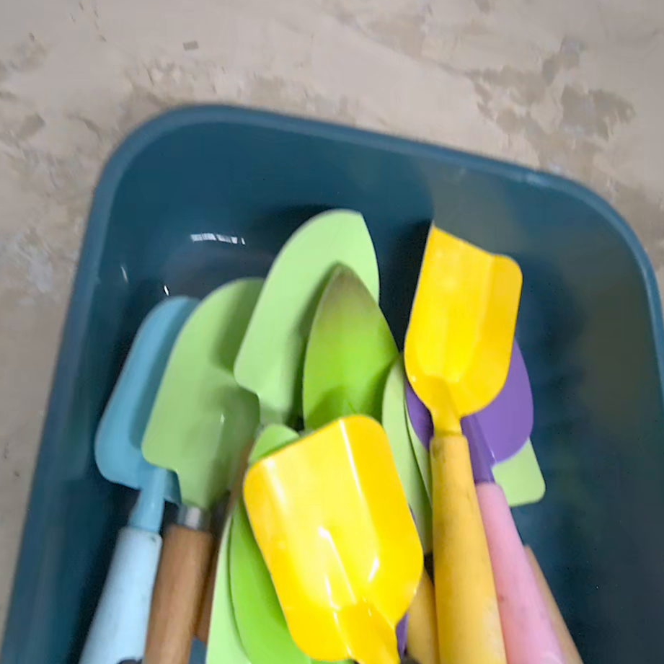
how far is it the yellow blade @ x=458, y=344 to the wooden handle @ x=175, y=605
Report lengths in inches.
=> Looks like 7 in.
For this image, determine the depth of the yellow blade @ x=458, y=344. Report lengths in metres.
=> The depth is 0.24 m.
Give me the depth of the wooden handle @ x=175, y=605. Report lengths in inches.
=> The camera is 8 in from the wooden handle @ x=175, y=605.
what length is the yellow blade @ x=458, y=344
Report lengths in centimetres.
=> I'd say 9 cm.
